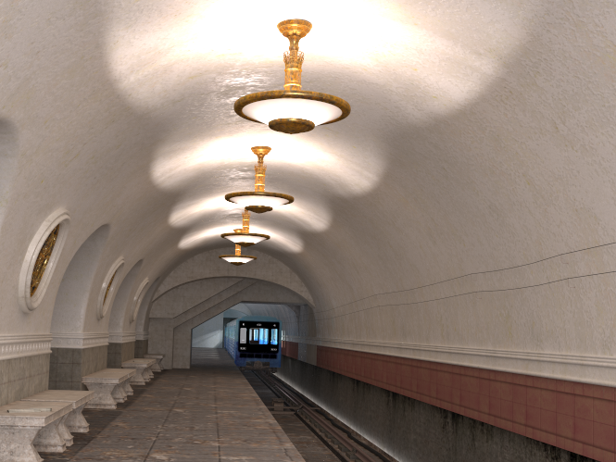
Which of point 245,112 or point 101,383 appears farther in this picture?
point 101,383

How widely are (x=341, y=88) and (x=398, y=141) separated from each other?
1.26m

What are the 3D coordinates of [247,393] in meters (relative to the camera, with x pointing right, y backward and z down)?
(-1.32, -17.77, 3.54)

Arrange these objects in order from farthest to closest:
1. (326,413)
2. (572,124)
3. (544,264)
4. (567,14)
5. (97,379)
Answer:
(326,413), (97,379), (544,264), (572,124), (567,14)

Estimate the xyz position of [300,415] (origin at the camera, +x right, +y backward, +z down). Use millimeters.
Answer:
(-215, -23743, 5371)

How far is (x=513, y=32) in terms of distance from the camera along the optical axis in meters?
6.25

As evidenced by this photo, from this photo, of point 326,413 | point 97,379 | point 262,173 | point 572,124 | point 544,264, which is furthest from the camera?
point 326,413

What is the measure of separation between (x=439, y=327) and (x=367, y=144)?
3.51 metres

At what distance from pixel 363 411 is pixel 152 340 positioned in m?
10.4

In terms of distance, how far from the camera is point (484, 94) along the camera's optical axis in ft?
24.3

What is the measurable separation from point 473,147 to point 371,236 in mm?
6210

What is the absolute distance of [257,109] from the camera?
6.94m

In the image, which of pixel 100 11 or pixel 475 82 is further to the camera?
pixel 475 82

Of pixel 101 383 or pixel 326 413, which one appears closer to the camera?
pixel 101 383

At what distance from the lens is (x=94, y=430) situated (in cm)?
1039

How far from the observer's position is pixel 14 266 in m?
8.08

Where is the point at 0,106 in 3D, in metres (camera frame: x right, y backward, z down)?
(-2.18, -5.75, -0.88)

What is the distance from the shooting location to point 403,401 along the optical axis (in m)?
15.2

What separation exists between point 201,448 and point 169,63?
4.31 m

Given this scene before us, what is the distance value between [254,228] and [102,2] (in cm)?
1552

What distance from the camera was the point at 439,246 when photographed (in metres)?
11.5

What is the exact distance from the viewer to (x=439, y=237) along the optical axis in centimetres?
1133

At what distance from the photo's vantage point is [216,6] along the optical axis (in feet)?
21.6
